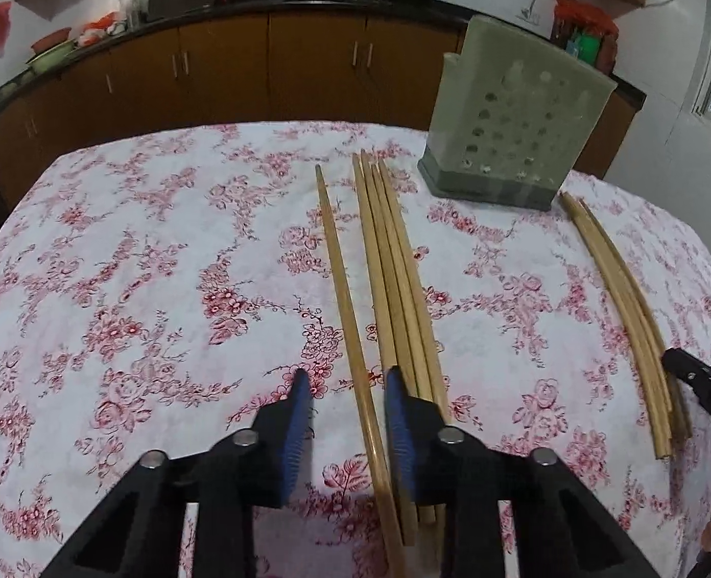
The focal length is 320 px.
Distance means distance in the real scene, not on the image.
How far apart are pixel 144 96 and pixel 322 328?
1559 mm

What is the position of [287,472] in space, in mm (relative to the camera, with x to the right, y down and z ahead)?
(-18, 49, 73)

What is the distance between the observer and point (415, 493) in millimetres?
68

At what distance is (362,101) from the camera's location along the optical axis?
1.192 m

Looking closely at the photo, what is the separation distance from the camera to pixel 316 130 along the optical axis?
0.289 m

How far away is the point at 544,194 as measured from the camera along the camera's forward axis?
0.793 ft

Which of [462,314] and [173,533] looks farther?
[462,314]

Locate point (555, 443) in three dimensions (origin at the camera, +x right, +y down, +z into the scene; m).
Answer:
(0.106, 0.080, 0.126)

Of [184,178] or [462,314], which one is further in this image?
[184,178]

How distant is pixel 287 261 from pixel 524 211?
0.689 feet

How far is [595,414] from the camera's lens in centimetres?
13.6

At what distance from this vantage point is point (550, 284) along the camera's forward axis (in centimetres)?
19.6

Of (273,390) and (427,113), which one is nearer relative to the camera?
(273,390)

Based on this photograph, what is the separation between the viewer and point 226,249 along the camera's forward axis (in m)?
0.182

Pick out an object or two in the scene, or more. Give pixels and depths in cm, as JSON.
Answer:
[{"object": "perforated green utensil holder", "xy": [513, 134], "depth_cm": 19.1}, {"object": "floral tabletop", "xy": [145, 272], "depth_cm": 16.3}]

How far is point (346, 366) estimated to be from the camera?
0.145m

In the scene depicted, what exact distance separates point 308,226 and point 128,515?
183 millimetres

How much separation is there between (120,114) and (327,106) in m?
1.025
